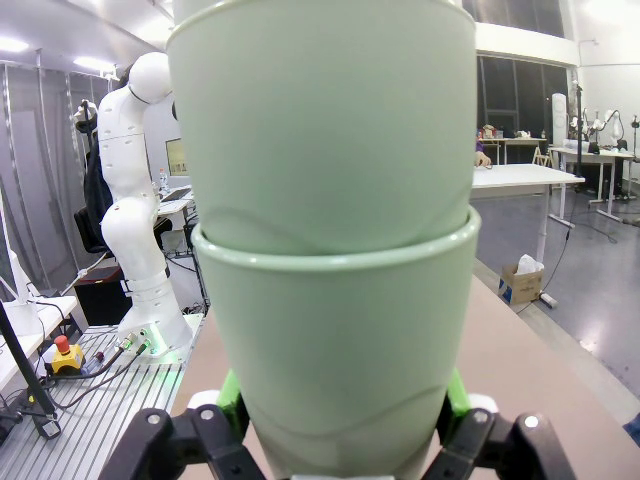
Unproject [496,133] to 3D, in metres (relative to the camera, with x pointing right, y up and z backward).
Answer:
(3.145, 2.152, -5.635)

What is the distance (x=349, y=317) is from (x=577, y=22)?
715.2 cm

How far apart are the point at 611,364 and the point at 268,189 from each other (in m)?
2.224

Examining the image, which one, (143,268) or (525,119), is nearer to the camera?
(143,268)

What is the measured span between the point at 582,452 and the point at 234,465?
17.24 inches

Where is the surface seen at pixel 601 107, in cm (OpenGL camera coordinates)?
(455.1, 237.2, -418.7)

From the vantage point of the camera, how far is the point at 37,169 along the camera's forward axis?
2982mm

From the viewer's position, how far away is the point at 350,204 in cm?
6.4

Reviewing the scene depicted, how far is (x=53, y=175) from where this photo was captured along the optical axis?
3277 mm

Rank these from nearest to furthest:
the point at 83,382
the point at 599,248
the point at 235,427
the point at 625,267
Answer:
1. the point at 235,427
2. the point at 83,382
3. the point at 625,267
4. the point at 599,248

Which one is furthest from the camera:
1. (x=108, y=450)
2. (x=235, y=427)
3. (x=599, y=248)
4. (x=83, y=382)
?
(x=599, y=248)

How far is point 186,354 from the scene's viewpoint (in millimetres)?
834

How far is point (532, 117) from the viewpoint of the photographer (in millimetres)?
5459

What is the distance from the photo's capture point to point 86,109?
1.836m

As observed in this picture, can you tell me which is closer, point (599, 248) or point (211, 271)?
point (211, 271)

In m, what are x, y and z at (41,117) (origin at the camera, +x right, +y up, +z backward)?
(-3.129, 1.531, -2.951)

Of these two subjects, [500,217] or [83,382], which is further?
[500,217]

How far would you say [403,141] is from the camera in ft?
0.200

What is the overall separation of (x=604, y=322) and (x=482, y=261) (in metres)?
1.258

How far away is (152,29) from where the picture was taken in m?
3.168

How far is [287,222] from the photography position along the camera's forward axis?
0.218ft

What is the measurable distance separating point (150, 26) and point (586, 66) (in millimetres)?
6628

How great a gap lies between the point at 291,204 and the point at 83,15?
394.2 cm
